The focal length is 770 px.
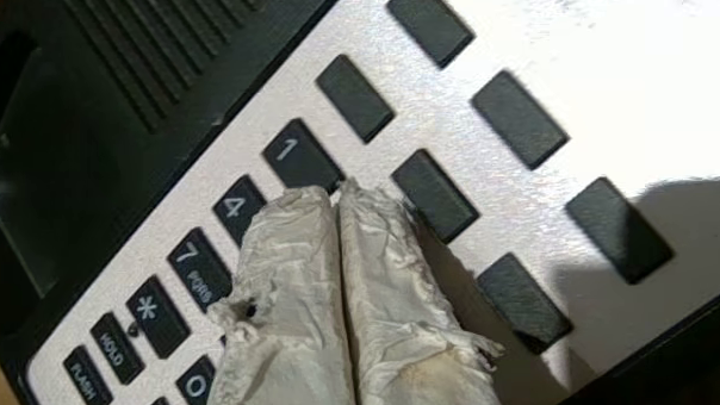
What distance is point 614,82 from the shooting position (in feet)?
0.389

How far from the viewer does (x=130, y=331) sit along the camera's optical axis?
0.155 metres

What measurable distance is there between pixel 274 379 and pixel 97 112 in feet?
0.314

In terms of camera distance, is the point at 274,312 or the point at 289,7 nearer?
the point at 274,312

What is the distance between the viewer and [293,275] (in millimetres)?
102

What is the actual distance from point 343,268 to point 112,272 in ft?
0.239

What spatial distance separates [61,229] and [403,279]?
106 mm

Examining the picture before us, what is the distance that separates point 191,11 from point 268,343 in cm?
8.4

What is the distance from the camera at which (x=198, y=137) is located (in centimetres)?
14.7

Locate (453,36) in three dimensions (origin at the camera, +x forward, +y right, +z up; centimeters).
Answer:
(12.8, 1.4, 2.6)

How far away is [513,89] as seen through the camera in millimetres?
123

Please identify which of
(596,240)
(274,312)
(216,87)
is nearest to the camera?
(274,312)

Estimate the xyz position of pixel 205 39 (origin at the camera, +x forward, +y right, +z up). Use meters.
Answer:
(0.150, -0.031, 0.031)

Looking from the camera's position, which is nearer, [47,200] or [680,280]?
[680,280]

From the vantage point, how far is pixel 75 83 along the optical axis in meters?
0.165

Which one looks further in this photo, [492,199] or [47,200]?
[47,200]

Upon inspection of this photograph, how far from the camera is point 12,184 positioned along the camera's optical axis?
0.619 feet

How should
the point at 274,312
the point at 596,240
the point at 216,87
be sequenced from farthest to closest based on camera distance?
1. the point at 216,87
2. the point at 596,240
3. the point at 274,312

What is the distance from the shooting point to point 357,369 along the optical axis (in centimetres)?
9.4

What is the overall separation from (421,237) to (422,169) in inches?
0.44

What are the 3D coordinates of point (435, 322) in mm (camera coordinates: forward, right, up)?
(97, 9, -15)

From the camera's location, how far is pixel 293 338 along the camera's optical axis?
92 mm

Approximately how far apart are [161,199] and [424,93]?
5.8cm
